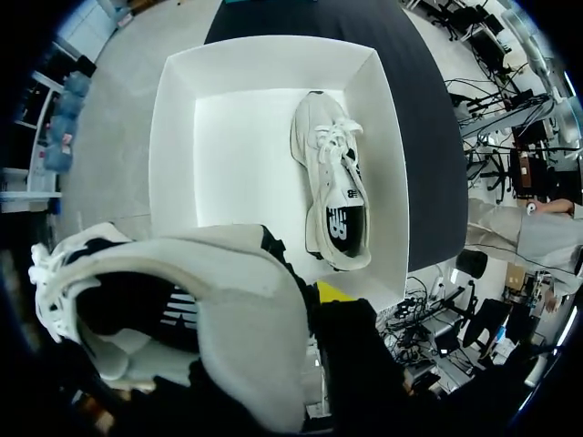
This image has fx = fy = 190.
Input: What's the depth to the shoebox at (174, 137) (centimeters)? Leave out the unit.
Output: 22.2
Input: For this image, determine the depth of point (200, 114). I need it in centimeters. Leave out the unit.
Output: 29.4
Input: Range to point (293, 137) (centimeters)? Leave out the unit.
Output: 31.0
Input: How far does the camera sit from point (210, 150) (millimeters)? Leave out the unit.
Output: 302
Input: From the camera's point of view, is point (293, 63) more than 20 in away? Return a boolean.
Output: false
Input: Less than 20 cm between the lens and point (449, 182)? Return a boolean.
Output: false
